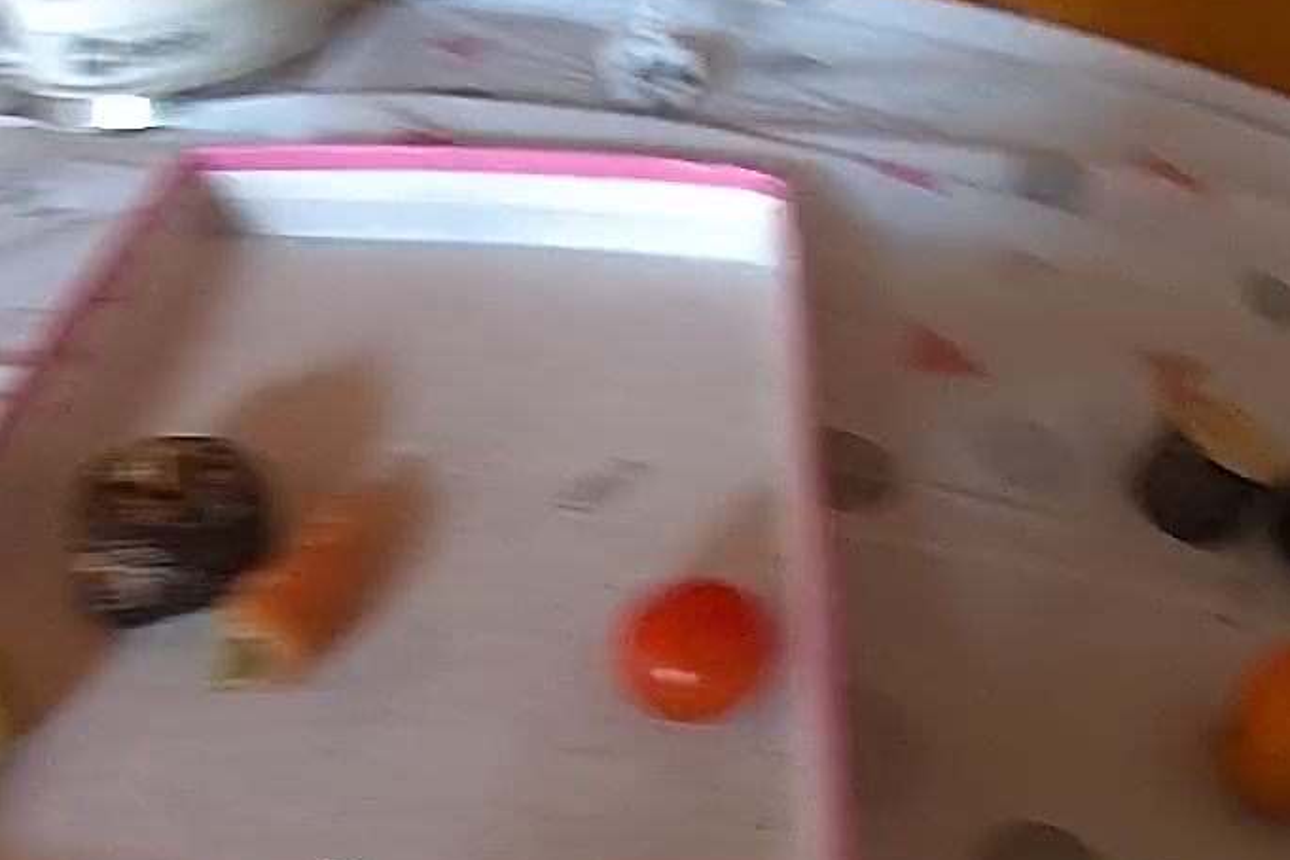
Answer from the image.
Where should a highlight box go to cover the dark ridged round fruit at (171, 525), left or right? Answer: left
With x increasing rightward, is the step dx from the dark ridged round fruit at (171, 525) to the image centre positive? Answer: yes
